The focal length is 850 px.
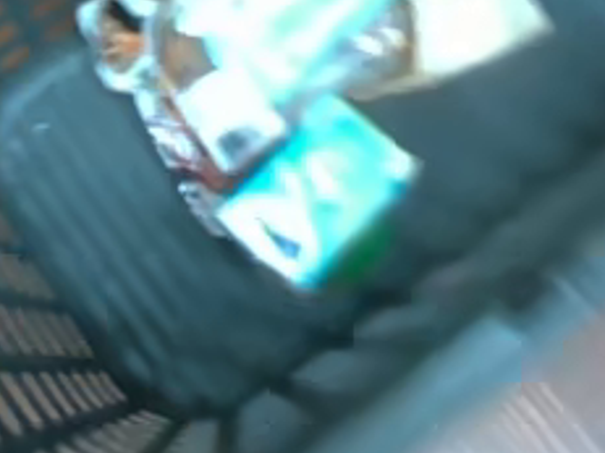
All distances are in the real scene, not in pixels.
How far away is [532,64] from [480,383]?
33.1 centimetres

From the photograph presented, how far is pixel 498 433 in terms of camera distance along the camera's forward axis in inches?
19.14

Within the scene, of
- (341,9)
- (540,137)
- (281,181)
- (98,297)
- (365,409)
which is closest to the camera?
(365,409)

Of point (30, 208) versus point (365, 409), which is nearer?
point (365, 409)

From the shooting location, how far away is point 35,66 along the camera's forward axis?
1.559 feet

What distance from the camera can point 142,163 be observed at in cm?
47.9

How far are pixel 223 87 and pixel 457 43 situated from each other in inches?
5.08

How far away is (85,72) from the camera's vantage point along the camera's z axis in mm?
485

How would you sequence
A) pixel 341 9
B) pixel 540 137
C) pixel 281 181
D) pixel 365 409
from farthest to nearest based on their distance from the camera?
pixel 540 137 → pixel 341 9 → pixel 281 181 → pixel 365 409

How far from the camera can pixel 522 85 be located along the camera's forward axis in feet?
1.631

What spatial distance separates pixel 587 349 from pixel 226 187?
223mm

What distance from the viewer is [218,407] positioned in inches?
17.60

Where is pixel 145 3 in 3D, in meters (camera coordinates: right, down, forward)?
(-0.090, -0.127, 0.476)

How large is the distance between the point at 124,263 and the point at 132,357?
0.172 ft

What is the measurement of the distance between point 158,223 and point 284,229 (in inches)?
5.32

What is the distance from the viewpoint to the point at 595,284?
0.219 meters

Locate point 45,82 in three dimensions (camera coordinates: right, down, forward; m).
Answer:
(-0.150, -0.084, 0.481)

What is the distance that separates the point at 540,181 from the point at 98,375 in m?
0.259

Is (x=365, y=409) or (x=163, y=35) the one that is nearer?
(x=365, y=409)

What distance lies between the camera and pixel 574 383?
49.5 cm

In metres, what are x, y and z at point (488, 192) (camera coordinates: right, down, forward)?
(0.099, -0.019, 0.483)

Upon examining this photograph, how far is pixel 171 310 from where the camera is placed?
46.2cm
